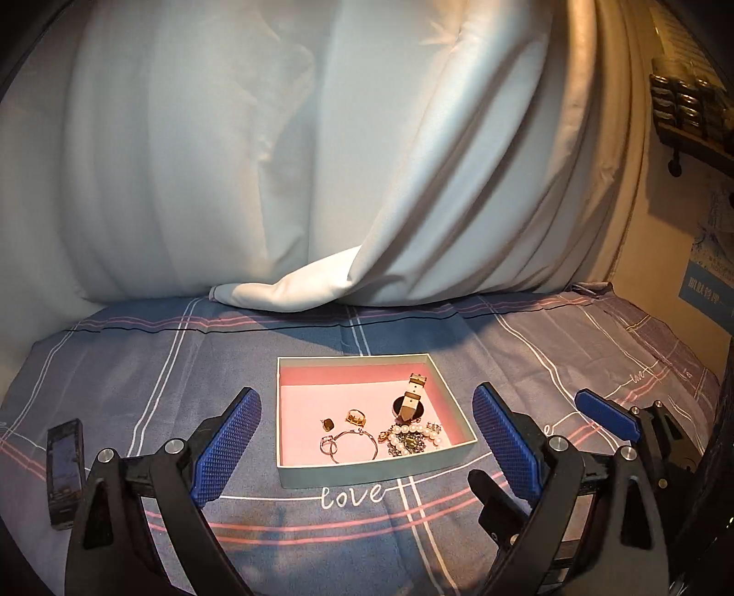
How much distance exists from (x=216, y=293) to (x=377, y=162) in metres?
0.373

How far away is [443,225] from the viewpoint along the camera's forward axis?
0.371 meters

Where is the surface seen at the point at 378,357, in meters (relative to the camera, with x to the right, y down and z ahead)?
(0.015, 0.062, 0.363)

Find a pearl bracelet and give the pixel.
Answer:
[413, 438]

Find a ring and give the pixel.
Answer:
(327, 446)

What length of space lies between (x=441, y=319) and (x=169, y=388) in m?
0.477

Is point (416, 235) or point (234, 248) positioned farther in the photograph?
point (234, 248)

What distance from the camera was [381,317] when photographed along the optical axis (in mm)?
514

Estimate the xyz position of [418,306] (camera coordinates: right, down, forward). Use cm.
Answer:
(10.0, -0.7, 54.9)

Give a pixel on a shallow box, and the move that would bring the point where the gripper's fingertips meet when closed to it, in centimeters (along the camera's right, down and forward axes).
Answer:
[367, 472], offset (0.1, 12.0, 10.7)

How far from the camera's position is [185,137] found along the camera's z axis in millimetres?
260

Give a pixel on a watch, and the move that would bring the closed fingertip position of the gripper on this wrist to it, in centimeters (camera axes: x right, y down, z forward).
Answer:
(410, 404), offset (4.9, 7.1, 17.3)

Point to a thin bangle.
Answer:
(355, 445)

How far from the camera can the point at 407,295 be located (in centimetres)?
46.1

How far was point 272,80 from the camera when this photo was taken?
0.277 m

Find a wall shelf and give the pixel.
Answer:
(688, 115)

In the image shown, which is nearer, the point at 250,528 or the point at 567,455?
the point at 567,455

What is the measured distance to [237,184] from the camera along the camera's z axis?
0.359 metres

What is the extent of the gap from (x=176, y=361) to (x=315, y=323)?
0.244 metres

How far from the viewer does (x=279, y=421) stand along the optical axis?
0.830 feet

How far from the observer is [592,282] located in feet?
2.543

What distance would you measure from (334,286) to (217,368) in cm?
20.8

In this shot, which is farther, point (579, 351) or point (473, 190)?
point (579, 351)
